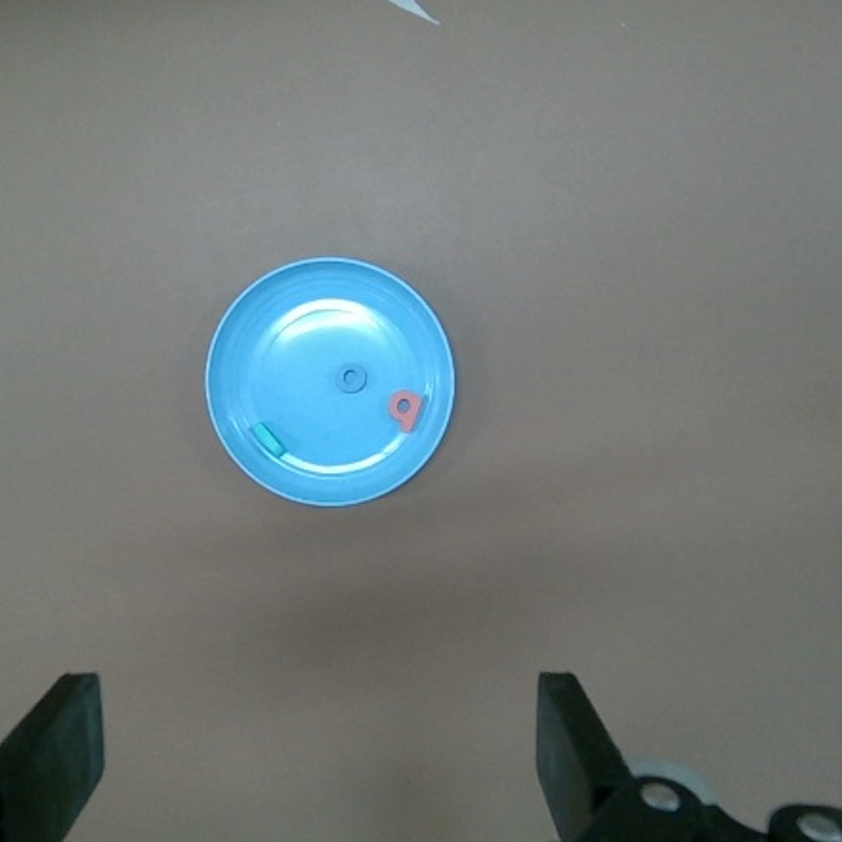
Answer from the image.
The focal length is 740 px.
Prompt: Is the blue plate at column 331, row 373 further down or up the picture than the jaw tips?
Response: Up.

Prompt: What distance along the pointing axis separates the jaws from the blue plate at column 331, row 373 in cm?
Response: 44.5 centimetres.

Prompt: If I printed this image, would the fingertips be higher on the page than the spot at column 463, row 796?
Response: Yes.

